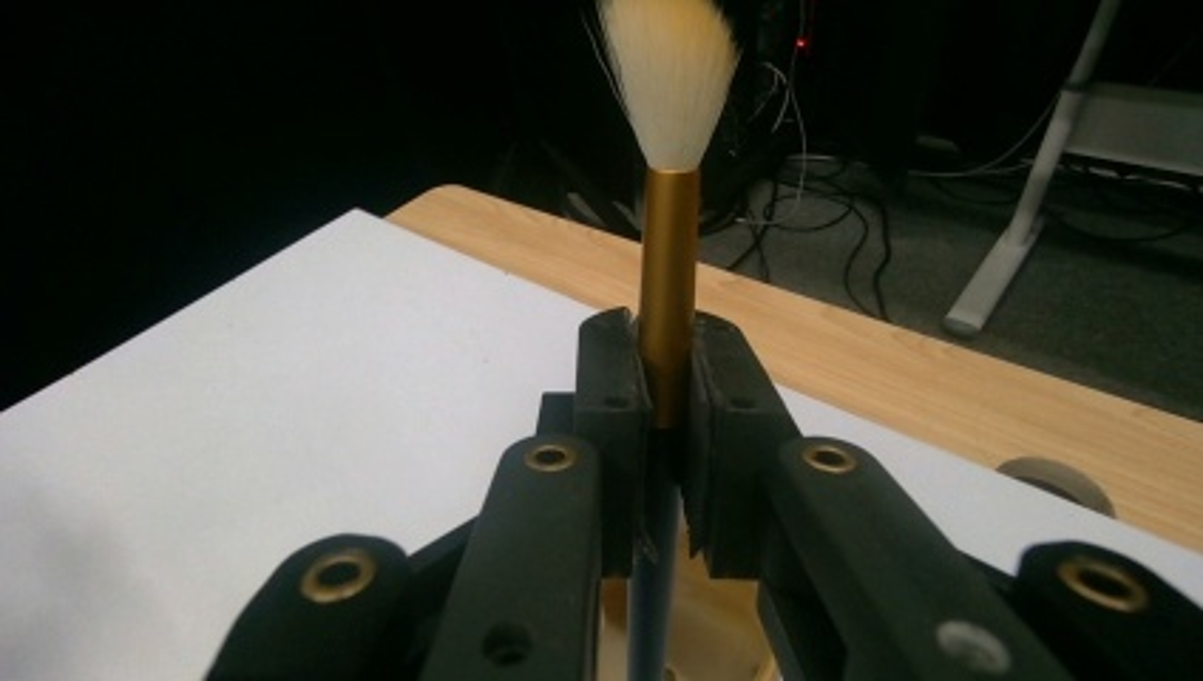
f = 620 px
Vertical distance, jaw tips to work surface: 7 in
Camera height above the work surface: 10 in
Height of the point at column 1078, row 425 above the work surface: 0 in
